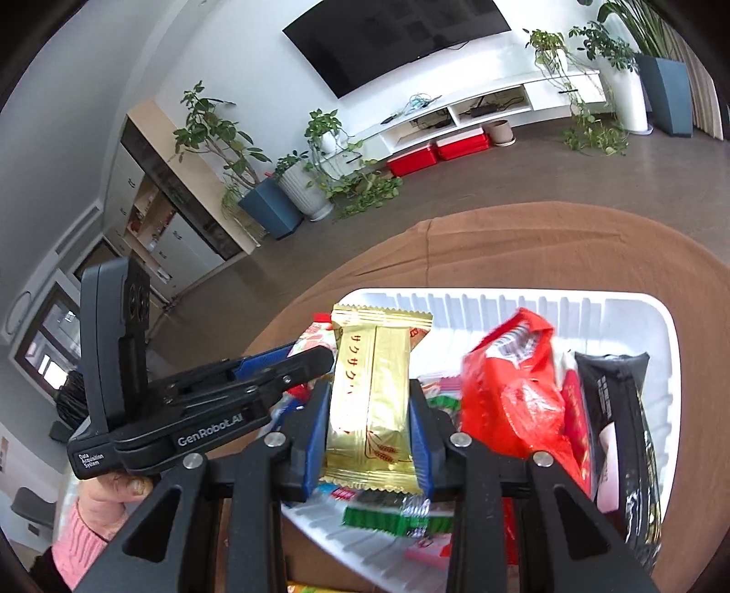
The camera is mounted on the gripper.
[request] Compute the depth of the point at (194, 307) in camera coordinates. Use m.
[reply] approximately 2.83 m
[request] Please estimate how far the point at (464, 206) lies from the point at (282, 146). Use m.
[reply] approximately 1.60 m
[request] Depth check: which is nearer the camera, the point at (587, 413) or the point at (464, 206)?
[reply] the point at (587, 413)
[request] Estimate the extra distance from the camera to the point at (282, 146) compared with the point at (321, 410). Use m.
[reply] approximately 1.79 m
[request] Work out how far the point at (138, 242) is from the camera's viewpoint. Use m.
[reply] approximately 3.19 m
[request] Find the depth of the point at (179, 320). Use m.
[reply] approximately 2.97 m
